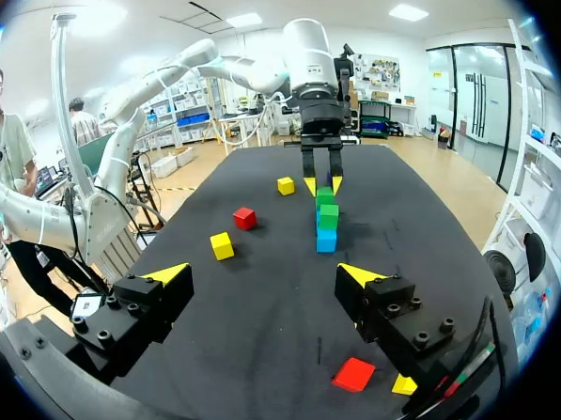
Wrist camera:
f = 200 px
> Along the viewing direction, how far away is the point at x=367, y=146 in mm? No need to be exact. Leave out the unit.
755
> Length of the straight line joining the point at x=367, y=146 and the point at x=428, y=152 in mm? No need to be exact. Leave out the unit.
3131
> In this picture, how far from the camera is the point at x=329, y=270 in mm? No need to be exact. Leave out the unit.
284
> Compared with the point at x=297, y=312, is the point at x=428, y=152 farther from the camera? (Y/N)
Y
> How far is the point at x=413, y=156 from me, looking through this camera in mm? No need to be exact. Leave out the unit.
2606
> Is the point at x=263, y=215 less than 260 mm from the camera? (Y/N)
N
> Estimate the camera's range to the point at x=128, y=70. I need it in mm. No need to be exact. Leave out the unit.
2803
